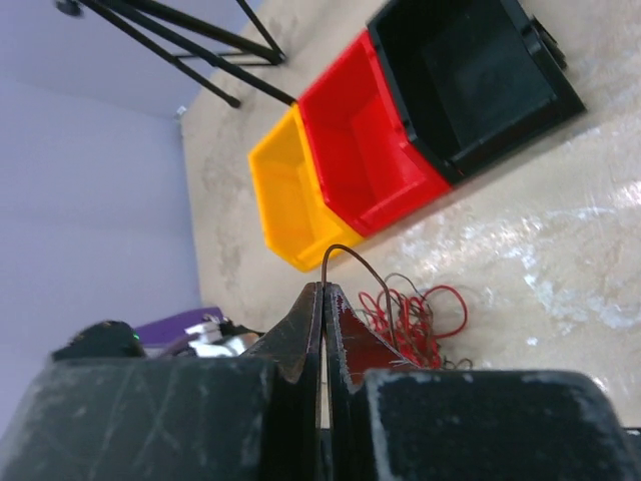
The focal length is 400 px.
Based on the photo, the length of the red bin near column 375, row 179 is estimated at 18.2 cm.
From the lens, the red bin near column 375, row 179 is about 47.7 cm away.
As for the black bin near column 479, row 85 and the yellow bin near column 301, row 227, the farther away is the yellow bin.
